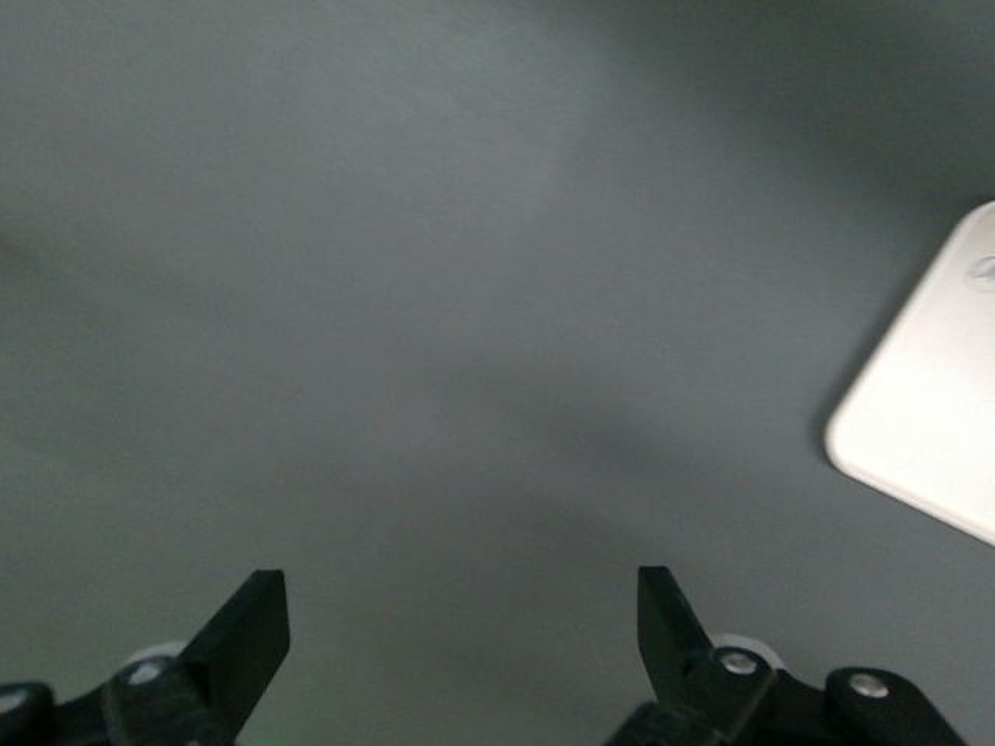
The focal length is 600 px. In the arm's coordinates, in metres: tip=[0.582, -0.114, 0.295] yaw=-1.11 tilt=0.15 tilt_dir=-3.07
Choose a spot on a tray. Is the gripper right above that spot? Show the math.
Tray: at (932, 421)
Going straight down, the gripper lands at: (511, 372)
Gap right in the image ≈ 0.312 m
Gap up in the image ≈ -0.037 m
Image right, in the arm's axes = (cos(yaw), sin(yaw)) = (cos(-1.11), sin(-1.11)) = (0.445, -0.896)
Image up, in the arm's axes = (-sin(yaw), cos(yaw)) = (0.896, 0.445)
Move = gap right × image right + gap up × image up = 0.312 × (0.445, -0.896) + (-0.037) × (0.896, 0.445) = (0.106, -0.296) m
New position = tip + move = (0.582, -0.114) + (0.106, -0.296) = (0.688, -0.410) m
Distance to move = √(0.106² + (-0.296)²) = 0.314 m
Lined up (within 0.02 m)? 0.314 ≥ 0.02, so no
